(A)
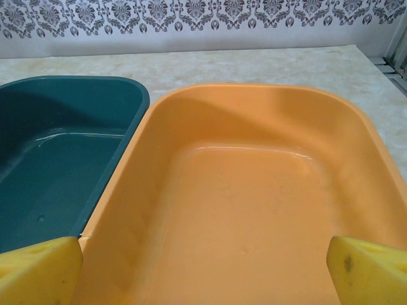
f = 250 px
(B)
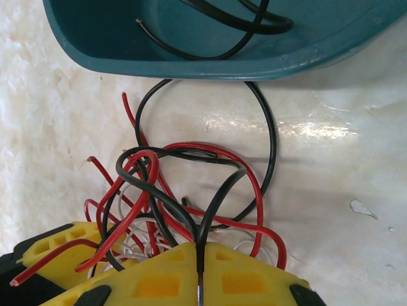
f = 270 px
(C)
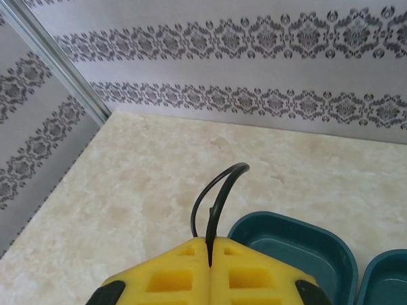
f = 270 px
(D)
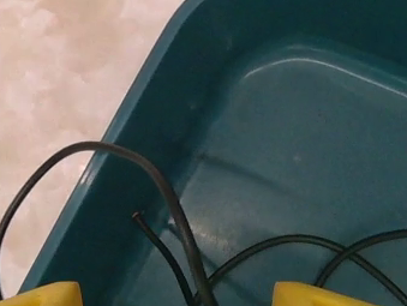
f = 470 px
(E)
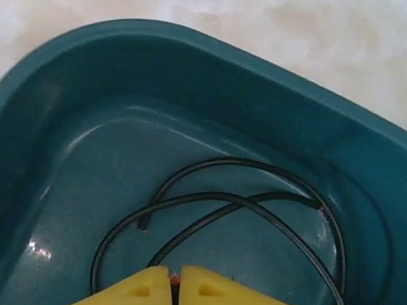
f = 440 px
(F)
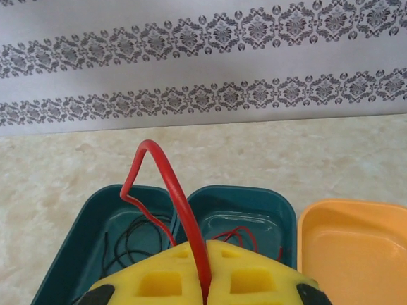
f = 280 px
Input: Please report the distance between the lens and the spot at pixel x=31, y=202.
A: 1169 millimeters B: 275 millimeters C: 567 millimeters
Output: C
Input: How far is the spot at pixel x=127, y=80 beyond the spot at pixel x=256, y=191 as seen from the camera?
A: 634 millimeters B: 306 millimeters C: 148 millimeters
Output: C
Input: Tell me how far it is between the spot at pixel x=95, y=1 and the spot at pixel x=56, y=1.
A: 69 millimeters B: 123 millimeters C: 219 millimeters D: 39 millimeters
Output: A
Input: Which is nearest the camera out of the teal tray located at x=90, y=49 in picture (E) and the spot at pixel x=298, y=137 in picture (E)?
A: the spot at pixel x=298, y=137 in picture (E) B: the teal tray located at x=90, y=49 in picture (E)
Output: B
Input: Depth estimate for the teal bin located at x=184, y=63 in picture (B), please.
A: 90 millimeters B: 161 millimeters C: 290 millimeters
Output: A
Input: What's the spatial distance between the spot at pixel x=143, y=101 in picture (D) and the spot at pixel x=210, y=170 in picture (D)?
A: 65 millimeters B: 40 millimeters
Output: A
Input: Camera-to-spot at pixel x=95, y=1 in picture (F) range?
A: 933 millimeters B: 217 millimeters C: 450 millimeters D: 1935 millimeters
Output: C
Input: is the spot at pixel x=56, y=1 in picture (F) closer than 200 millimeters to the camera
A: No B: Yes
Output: A
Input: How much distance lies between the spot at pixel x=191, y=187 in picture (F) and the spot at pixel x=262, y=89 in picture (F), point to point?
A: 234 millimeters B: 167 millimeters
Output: A
